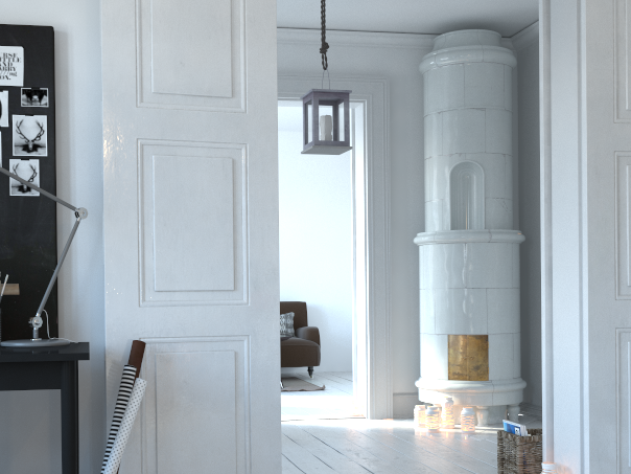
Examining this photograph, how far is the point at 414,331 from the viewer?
22.7ft

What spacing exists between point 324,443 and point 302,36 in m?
2.91

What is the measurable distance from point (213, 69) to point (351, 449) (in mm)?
2754

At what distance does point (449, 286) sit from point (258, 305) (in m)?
3.16

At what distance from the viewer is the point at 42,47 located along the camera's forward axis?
338 cm

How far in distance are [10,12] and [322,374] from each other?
7.61m

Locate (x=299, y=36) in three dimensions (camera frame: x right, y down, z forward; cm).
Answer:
(-12, -143, 675)

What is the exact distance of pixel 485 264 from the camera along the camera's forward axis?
21.0 ft

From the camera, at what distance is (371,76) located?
271 inches

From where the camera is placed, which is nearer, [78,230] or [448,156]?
[78,230]

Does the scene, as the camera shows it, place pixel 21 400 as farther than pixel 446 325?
No

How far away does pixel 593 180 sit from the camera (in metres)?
3.85

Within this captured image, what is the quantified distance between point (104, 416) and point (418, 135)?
4.28m

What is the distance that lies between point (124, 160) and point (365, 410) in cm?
395

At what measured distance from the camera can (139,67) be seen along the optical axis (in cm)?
336

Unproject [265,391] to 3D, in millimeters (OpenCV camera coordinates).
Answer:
(-187, 584, 3467)

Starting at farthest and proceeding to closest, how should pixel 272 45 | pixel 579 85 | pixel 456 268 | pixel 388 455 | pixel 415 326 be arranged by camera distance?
pixel 415 326 → pixel 456 268 → pixel 388 455 → pixel 579 85 → pixel 272 45

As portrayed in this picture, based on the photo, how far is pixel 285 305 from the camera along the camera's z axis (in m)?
10.5

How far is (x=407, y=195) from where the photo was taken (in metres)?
6.96

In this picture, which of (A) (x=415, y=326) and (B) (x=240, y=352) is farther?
(A) (x=415, y=326)

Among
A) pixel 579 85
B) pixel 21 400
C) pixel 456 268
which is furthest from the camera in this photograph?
pixel 456 268

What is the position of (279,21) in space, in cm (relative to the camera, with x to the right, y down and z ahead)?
(-25, -149, 655)

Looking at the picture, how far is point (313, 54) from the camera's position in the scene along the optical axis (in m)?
6.85
